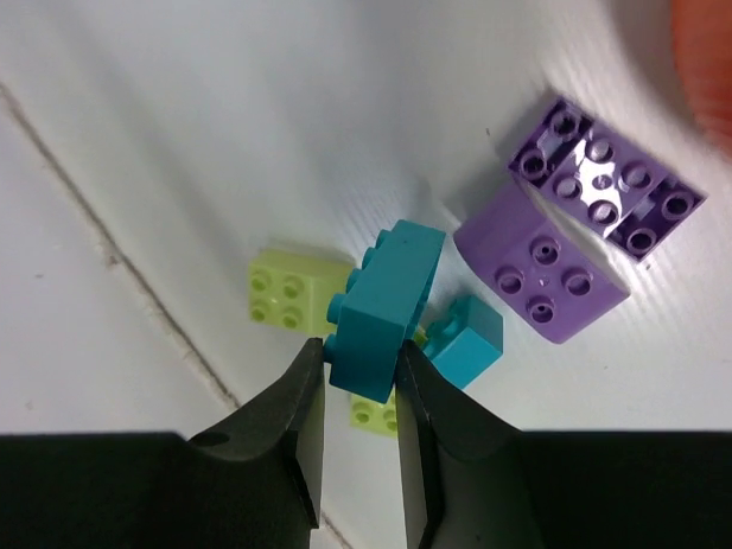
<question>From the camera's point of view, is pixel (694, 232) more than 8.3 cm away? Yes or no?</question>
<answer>yes</answer>
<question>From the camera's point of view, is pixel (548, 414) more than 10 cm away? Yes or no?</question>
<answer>yes</answer>
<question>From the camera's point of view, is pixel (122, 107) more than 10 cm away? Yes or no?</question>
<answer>yes</answer>
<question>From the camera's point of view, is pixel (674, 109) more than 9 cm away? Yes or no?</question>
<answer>yes</answer>
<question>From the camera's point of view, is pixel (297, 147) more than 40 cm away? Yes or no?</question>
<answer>no</answer>
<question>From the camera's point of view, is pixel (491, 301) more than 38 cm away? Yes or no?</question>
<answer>no</answer>
